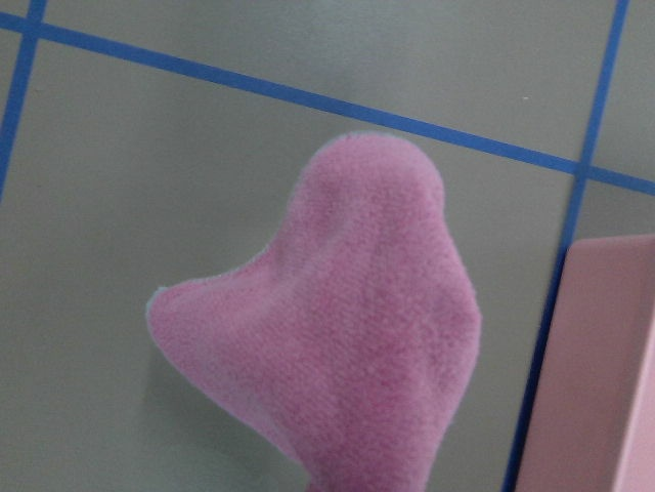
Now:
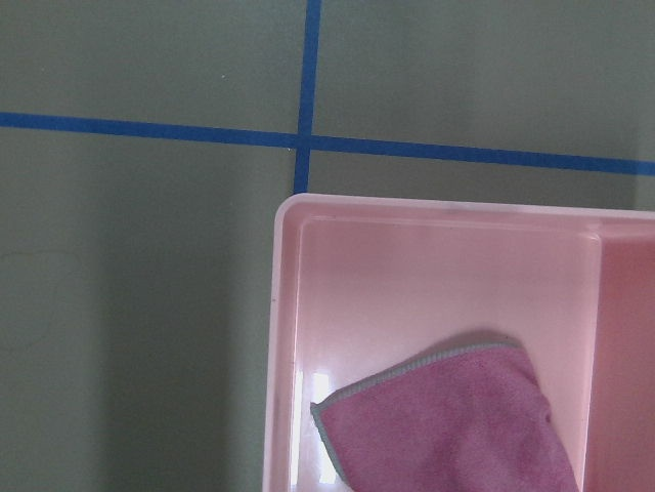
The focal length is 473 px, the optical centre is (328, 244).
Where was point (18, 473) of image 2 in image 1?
[275, 457]
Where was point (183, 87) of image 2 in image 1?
[493, 101]
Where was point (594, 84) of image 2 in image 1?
out of view
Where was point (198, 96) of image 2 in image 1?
[504, 112]
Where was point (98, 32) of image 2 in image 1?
[425, 34]
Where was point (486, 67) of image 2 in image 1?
out of view
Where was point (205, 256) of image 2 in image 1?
[486, 264]
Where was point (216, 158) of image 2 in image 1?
[511, 173]
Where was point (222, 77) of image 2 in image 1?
[528, 98]
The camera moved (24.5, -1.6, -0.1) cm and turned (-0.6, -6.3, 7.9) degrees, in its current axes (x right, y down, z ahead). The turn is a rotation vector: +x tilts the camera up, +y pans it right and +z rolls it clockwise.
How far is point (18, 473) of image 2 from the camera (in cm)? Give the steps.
Match in image 1: (275, 457)
Lens distortion: small
With the camera's turn undone = (275, 457) rotated by (0.6, 6.3, -7.9) degrees = (356, 452)
Shift in x = 356 − 18 = 338 px
Pixels from centre = 356 − 328 = 28 px
Depth = (focal length × move right − pixels from centre × move ahead) ÷ shift = (473 × 24.5 − 28 × (-0.1)) ÷ 338 = (11588.5 − (-2.8)) ÷ 338 = 11591.3 ÷ 338 = 34.3 cm
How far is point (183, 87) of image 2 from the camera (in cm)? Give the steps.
Match in image 1: (493, 101)
Lens distortion: small
With the camera's turn undone = (493, 101) rotated by (0.6, 6.3, -7.9) degrees = (531, 63)
Shift in x = 531 − 183 = 348 px
Pixels from centre = 531 − 328 = 203 px
Depth = (focal length × move right − pixels from centre × move ahead) ÷ shift = (473 × 24.5 − 203 × (-0.1)) ÷ 348 = (11588.5 − (-20.3)) ÷ 348 = 11608.8 ÷ 348 = 33.4 cm
